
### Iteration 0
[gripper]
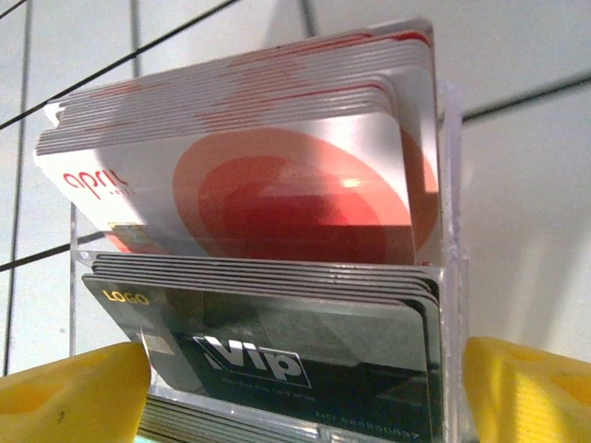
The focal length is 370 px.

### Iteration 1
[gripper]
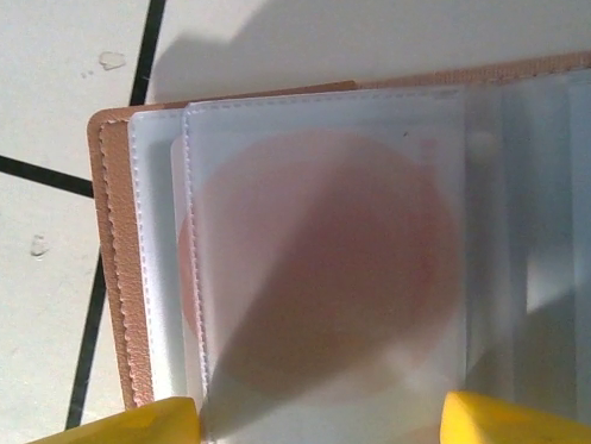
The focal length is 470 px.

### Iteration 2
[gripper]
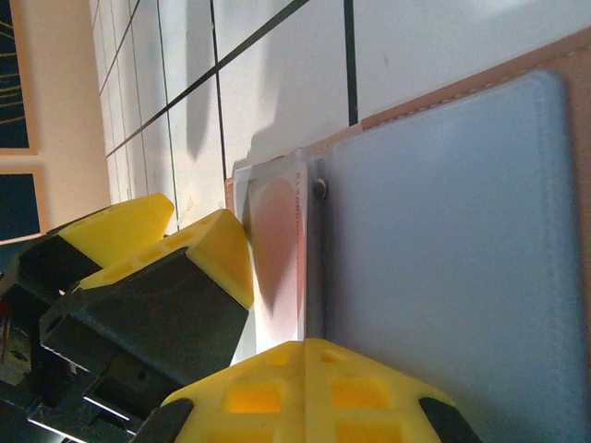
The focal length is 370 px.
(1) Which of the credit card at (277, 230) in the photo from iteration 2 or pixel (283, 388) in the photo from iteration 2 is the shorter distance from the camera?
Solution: Pixel (283, 388) in the photo from iteration 2.
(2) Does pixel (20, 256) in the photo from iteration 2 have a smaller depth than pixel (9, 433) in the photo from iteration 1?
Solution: No.
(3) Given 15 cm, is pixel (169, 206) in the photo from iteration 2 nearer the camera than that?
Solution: No.
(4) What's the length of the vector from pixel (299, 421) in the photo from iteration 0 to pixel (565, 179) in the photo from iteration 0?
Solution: 10.3 cm.
